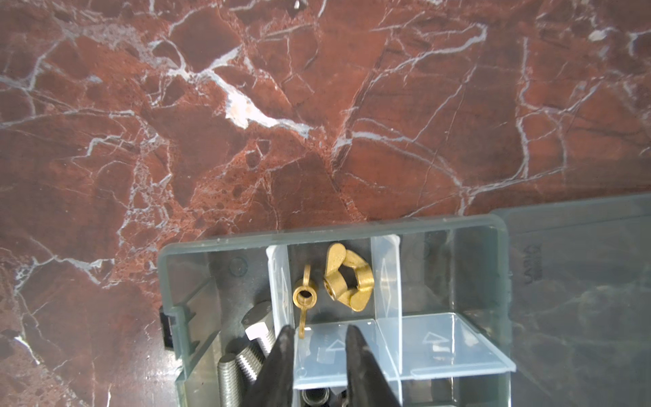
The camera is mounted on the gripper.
Which way in the image, up or down, should the robot move the brass wing nut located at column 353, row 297 to put it at the marble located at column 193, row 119?
=> up
The brass wing nut is the destination. Which way should the marble be pushed: left or right?
=> right
